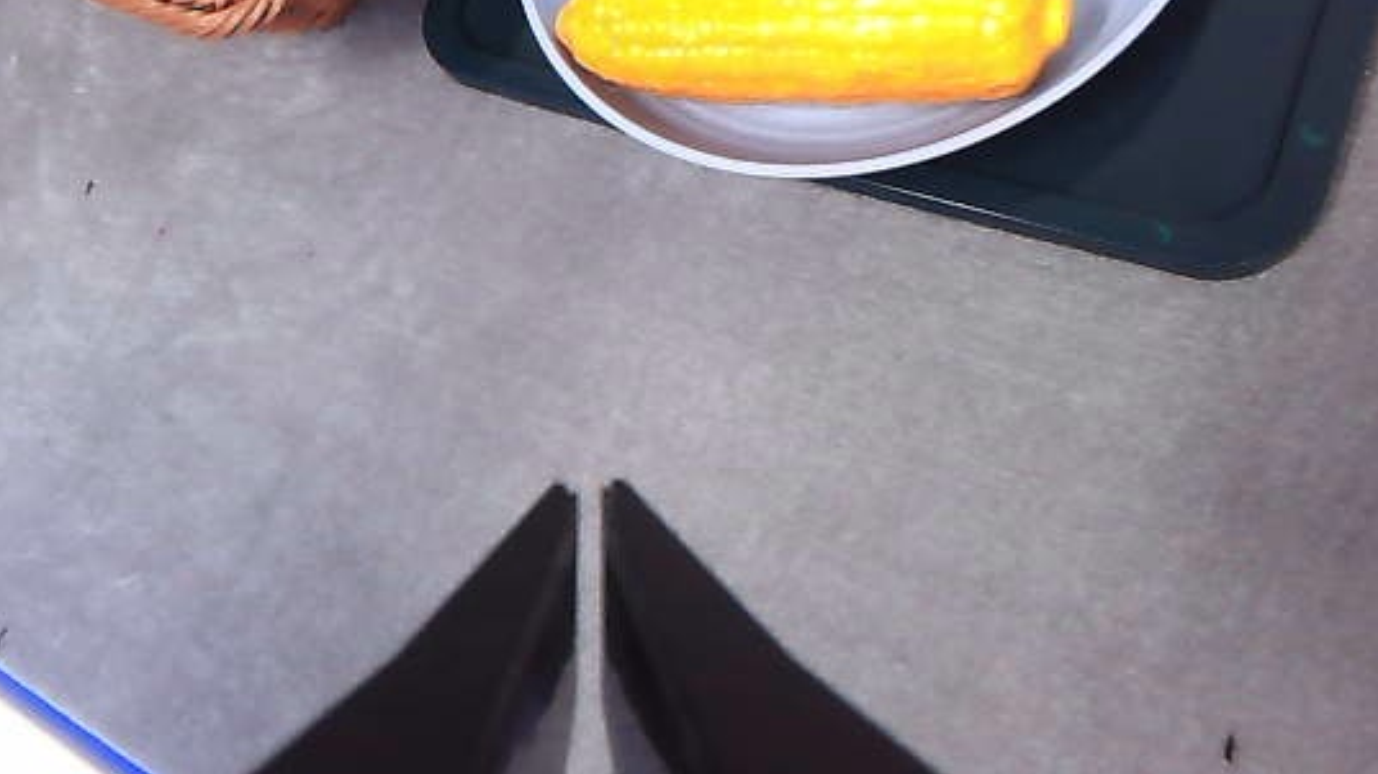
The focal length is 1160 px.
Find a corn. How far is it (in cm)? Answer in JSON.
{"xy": [942, 11], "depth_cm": 28.3}
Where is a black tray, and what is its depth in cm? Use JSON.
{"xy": [1194, 163], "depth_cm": 29.3}
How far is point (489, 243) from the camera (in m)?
0.363
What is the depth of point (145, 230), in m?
0.415
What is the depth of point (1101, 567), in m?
0.270
